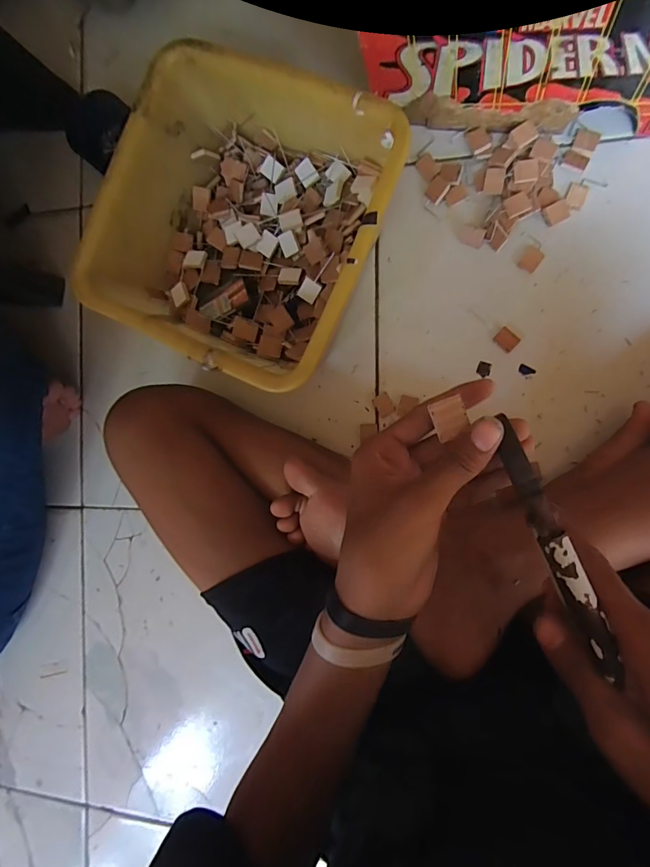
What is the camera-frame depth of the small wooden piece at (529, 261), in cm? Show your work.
Opposite edges: (538, 246), (522, 270)
True size across the line of sight ~ 3.1 cm
Apparent size = sqrt((538 - 522)**2 + (270 - 246)**2) = 29 px
Focal length ~ 420 px
Depth = focal length * true size / apparent size = 420 * 3.1 / 29 = 44.9 cm
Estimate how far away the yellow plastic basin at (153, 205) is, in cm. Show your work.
Opposite edges: (298, 71), (179, 353)
True size across the line of sight ~ 31.9 cm
Apparent size = sqrt((298 - 179)**2 + (353 - 71)**2) = 306 px
Depth = focal length * true size / apparent size = 420 * 31.9 / 306 = 43.8 cm
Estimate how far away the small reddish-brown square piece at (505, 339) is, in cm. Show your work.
Opposite edges: (497, 331), (515, 347)
True size across the line of sight ~ 2.7 cm
Apparent size = sqrt((515 - 497)**2 + (347 - 331)**2) = 24 px
Depth = focal length * true size / apparent size = 420 * 2.7 / 24 = 47.2 cm
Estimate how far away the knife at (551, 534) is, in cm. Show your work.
Opposite edges: (501, 413), (615, 686)
True size across the line of sight ~ 16.3 cm
Apparent size = sqrt((615 - 501)**2 + (686 - 413)**2) = 296 px
Depth = focal length * true size / apparent size = 420 * 16.3 / 296 = 23.1 cm
